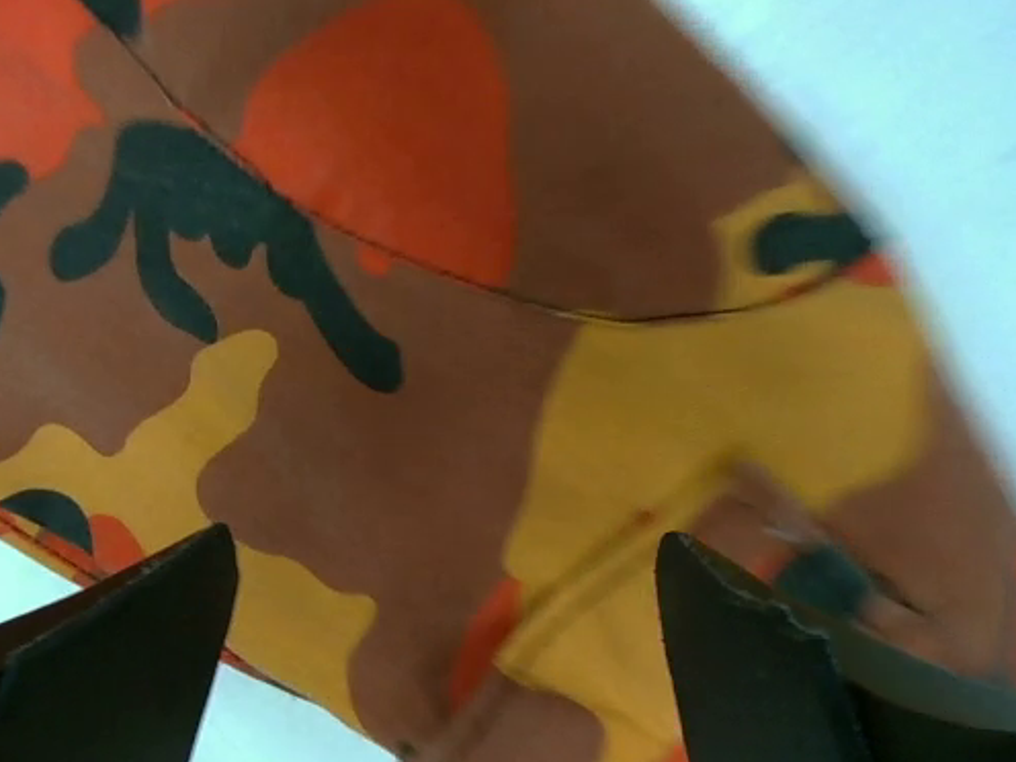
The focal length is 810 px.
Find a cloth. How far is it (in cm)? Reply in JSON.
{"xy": [410, 271], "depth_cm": 20.1}
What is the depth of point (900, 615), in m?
0.220
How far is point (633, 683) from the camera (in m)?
0.231
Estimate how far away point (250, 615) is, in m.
0.242
